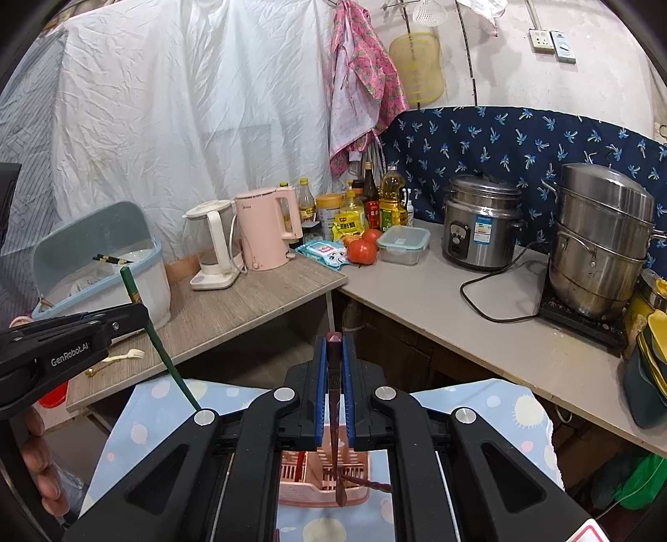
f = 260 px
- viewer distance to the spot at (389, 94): 90 cm
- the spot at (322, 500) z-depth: 22 cm
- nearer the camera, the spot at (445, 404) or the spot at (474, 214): the spot at (445, 404)
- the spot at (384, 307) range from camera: 59 cm
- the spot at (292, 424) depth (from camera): 7 cm
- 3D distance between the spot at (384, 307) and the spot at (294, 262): 33 cm
